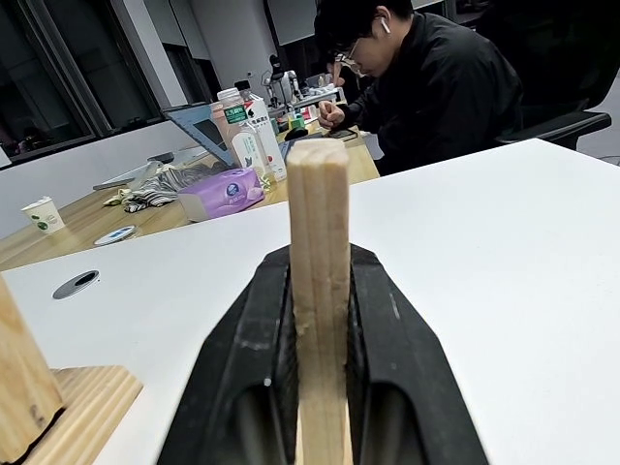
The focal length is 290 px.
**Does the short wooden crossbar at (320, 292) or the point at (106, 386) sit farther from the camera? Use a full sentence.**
For the short wooden crossbar at (320, 292) versus the point at (106, 386), the deeper object is the point at (106, 386).

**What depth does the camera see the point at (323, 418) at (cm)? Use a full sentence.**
By my estimate, the point at (323, 418) is 8.3 centimetres from the camera.

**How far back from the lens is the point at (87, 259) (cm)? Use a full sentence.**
The z-distance from the camera to the point at (87, 259) is 48.4 centimetres.

